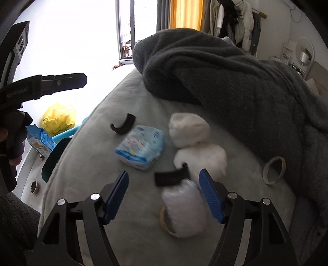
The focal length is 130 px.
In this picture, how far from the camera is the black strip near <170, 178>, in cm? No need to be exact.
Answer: approximately 16 cm
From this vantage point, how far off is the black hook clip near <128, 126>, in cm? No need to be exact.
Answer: approximately 23 cm
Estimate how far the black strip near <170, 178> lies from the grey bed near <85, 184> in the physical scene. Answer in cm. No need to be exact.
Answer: approximately 12 cm
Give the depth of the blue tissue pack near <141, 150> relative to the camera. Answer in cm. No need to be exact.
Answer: approximately 19 cm
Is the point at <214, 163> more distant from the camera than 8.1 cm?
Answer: yes
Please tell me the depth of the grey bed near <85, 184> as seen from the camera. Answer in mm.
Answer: approximately 151 mm
